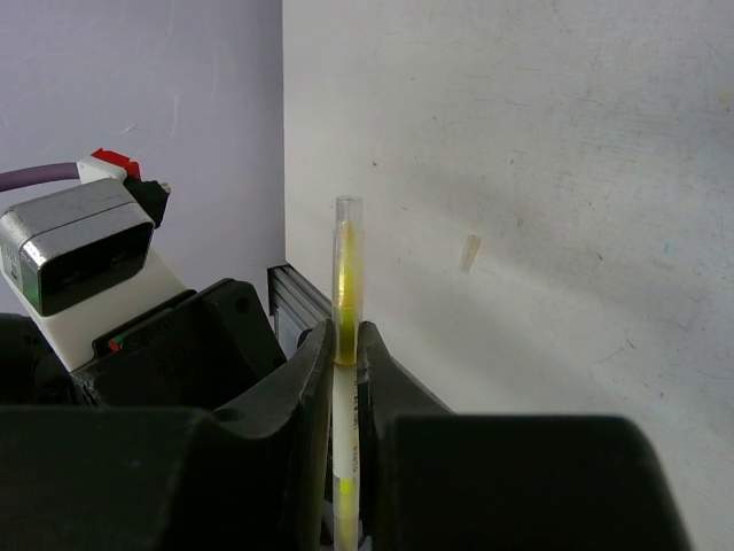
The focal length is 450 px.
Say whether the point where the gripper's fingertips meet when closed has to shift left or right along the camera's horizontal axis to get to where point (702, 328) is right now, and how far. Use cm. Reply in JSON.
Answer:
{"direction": "right", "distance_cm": 18.9}

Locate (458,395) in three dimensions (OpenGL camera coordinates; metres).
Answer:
(0.088, -0.109, -0.433)

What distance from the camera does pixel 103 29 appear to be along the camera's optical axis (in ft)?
1.814

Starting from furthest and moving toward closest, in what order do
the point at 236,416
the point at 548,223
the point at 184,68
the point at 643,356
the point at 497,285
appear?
the point at 184,68
the point at 497,285
the point at 548,223
the point at 643,356
the point at 236,416

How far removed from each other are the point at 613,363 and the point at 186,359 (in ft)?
0.846

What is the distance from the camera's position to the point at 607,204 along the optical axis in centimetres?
27.5

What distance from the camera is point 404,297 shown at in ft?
1.582

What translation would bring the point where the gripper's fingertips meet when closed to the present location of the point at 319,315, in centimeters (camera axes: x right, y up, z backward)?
(-6.6, -3.3, -53.2)

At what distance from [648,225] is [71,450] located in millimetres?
292

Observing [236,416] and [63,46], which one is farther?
[63,46]

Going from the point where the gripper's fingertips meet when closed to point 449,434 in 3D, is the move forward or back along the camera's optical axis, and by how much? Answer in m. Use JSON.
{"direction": "back", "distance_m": 0.116}

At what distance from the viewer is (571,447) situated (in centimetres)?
3.3

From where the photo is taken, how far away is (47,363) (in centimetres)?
21.3

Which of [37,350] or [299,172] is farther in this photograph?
[299,172]

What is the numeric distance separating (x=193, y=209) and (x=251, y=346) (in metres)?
0.569

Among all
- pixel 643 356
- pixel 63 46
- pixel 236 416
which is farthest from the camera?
pixel 63 46

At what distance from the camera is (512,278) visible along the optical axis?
0.350 metres

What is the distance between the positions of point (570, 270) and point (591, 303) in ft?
0.085

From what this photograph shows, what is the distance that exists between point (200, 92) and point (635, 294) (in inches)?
24.11

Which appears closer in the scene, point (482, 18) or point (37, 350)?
point (37, 350)

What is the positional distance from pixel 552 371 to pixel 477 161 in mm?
172

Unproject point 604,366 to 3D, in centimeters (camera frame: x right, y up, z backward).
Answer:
(15.7, -5.6, -29.5)

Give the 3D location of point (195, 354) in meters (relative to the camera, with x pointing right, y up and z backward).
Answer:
(-0.073, -0.031, -0.191)

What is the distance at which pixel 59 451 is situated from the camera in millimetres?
32

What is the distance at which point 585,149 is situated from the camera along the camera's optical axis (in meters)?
0.281

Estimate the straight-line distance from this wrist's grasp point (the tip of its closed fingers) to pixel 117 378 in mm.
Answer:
88

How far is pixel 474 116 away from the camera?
0.354 m
